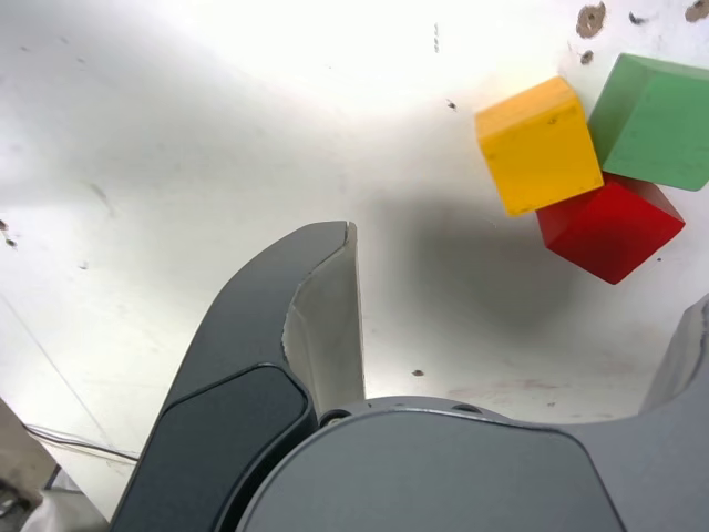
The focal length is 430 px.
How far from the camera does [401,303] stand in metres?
0.288

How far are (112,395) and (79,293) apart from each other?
0.436 ft

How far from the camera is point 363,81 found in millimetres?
213

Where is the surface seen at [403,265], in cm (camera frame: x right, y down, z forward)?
(3.3, -0.1, 27.1)

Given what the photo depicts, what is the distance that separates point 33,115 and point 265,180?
0.486ft

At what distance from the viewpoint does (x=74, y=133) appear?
262 mm

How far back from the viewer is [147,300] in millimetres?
336

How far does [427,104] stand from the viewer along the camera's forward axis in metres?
0.214

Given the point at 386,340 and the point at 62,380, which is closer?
the point at 386,340

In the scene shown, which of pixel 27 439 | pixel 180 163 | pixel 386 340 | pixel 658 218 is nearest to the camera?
pixel 658 218

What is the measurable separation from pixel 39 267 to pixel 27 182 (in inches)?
3.13

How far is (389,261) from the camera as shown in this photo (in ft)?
0.888

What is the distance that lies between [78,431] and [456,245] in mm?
479

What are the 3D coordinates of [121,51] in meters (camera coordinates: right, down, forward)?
(-0.122, -0.114, 0.228)

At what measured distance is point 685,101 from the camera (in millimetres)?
158

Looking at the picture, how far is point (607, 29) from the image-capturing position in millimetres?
182

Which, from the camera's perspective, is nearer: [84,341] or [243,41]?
[243,41]

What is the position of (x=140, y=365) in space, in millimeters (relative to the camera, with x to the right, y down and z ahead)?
(-190, 88, 386)

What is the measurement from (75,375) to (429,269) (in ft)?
1.195

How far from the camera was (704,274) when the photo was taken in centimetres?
23.5

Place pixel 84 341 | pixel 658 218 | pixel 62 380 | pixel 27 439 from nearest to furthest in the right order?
1. pixel 658 218
2. pixel 84 341
3. pixel 62 380
4. pixel 27 439

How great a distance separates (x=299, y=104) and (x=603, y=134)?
14.4cm

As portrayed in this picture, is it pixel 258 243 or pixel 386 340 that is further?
pixel 386 340
